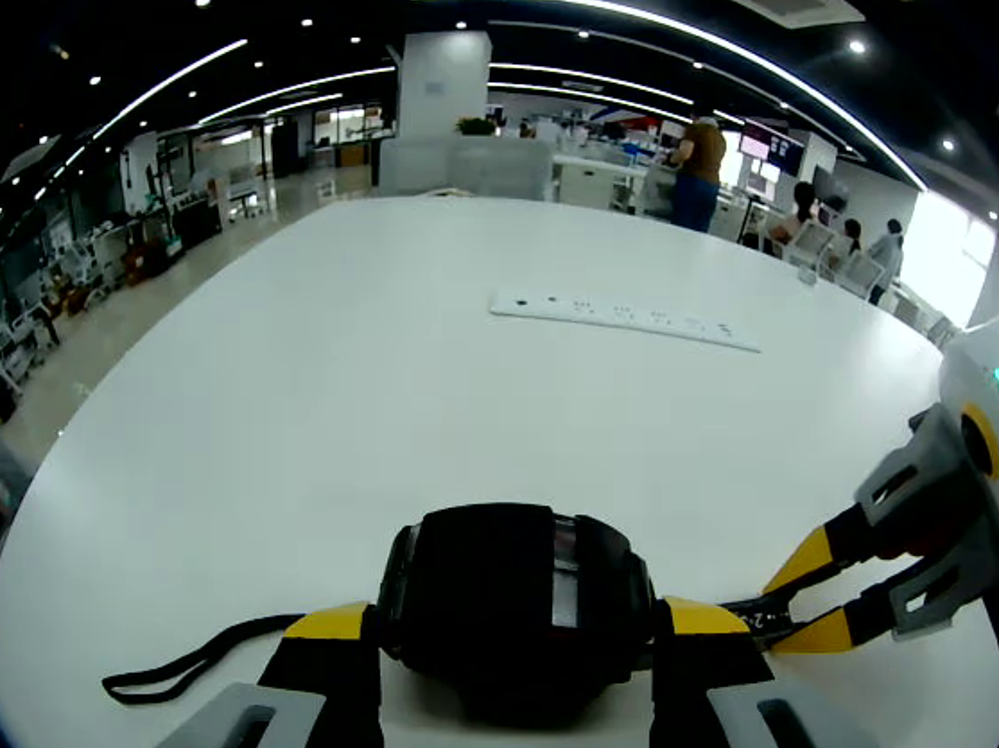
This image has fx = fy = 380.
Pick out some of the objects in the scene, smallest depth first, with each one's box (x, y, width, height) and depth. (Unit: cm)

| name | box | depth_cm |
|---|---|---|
| white power strip | [490, 291, 270, 62] | 36.7 |
| gray office chair | [780, 219, 61, 54] | 221.7 |
| gray office chair | [637, 163, 39, 58] | 266.6 |
| green potted plant | [456, 117, 39, 19] | 268.7 |

